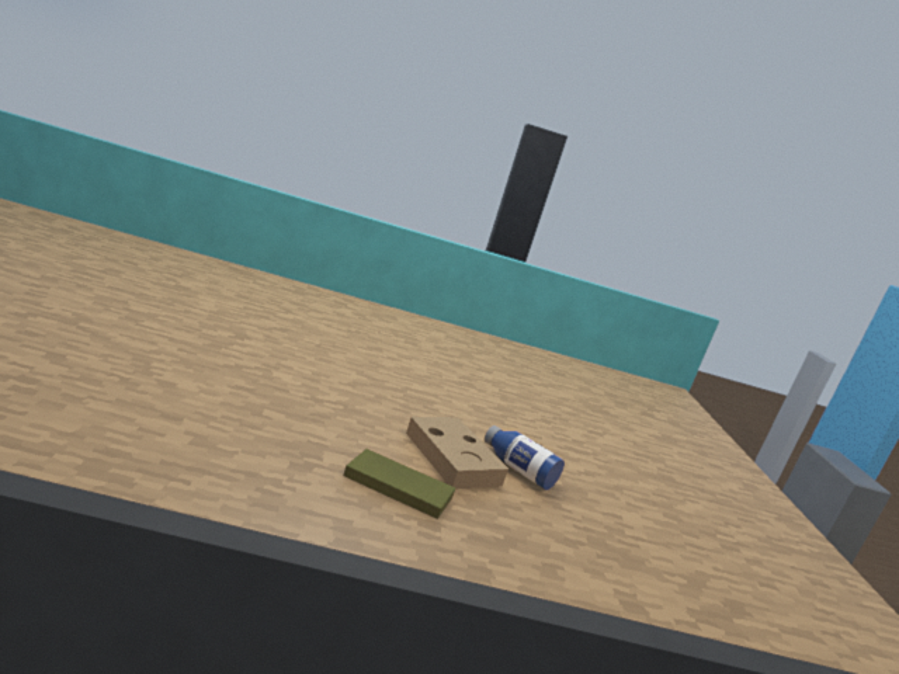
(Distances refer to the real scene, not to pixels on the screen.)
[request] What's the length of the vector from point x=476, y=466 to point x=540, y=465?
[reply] About 0.10 meters
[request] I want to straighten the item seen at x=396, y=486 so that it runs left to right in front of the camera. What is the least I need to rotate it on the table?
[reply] About 19°
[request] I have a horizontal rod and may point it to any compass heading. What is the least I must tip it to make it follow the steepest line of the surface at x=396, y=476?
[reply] About 0°
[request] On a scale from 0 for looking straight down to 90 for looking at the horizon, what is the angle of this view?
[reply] About 73°
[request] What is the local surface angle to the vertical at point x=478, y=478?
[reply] About 0°
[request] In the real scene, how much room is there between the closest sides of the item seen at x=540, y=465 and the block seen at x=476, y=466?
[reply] About 0.02 meters
